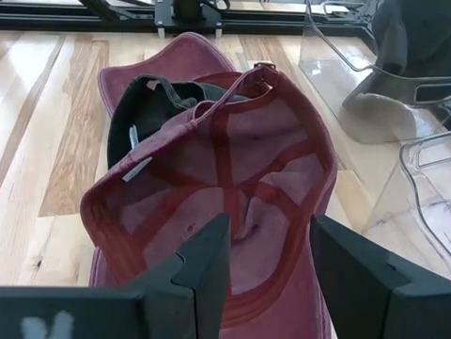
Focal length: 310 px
Input: How far ahead along the tool axis is the maroon hat at <237, 159> from the TCP?
Output: About 18.0 cm
Input: which way to nudge the arm for the maroon hat at <237, 159>, left or right
Output: Left
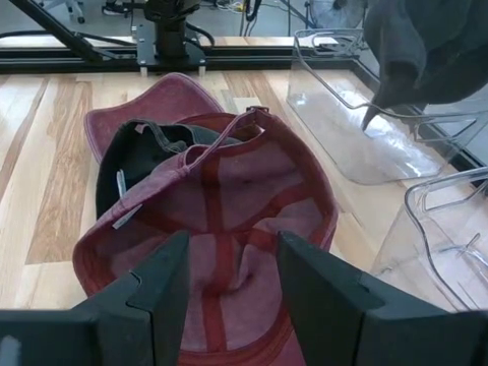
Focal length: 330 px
Input: How far ahead along the tool axis is the maroon hat at <175, 100> from the TCP?
Output: About 32.5 cm
Input: which way to nudge the arm for the maroon hat at <175, 100>, left or right
Output: Left
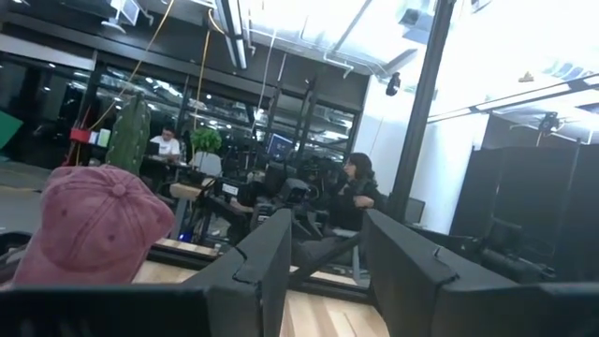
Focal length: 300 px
Input: How far ahead along the tool axis is the hat at <107, 219> from the TCP?
Output: About 26.8 cm
Input: which way to nudge the arm for the hat at <107, 219>, left or right
Output: Left
